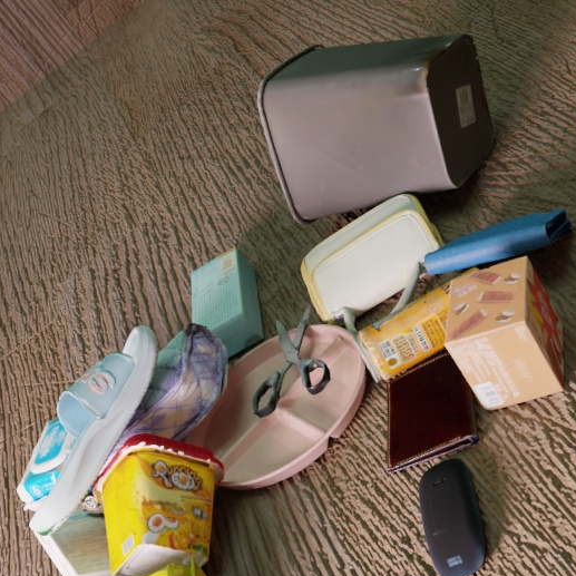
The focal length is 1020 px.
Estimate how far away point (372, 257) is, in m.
1.14
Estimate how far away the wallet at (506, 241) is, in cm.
106.0
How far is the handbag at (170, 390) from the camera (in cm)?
117.9
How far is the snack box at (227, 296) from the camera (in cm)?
131.9
